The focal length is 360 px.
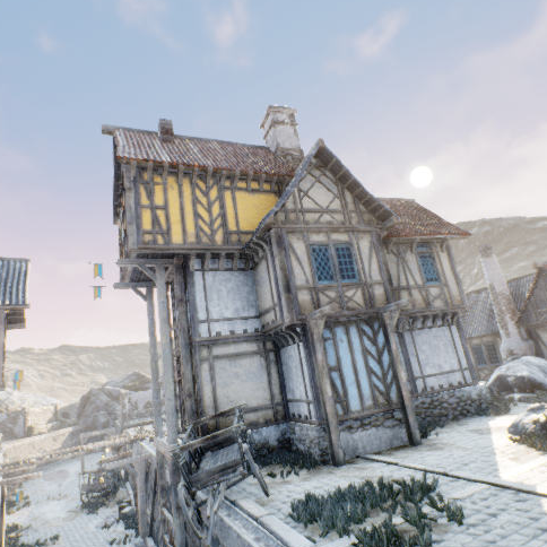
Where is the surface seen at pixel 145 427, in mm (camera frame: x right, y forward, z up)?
(-10636, 29639, -12709)

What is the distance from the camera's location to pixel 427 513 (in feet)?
20.0

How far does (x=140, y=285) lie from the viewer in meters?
14.3

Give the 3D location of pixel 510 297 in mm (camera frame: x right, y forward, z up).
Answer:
(13411, 20892, -1351)

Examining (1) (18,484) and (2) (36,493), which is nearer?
(1) (18,484)

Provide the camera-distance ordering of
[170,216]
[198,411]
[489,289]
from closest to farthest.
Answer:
[198,411] → [170,216] → [489,289]

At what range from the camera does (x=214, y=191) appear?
13053 millimetres

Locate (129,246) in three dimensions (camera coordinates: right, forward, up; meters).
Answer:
(-4.51, 11.17, 0.84)

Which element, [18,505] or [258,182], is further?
[18,505]

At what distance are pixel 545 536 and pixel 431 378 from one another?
942cm

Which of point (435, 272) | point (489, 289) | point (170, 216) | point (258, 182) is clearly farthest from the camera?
point (489, 289)

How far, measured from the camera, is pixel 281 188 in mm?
14384

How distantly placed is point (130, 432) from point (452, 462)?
25165 millimetres

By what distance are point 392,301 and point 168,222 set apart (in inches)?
312

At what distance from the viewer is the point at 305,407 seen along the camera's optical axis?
11152 millimetres

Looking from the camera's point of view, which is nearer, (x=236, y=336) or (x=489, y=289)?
(x=236, y=336)

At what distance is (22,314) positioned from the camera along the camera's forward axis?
1897 cm

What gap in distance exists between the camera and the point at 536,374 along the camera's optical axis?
15.8 m

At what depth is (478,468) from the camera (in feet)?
26.0

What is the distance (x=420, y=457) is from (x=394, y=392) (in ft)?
7.51

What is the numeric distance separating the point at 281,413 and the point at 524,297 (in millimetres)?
17764

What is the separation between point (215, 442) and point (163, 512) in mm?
4757

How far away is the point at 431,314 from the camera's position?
47.1 ft
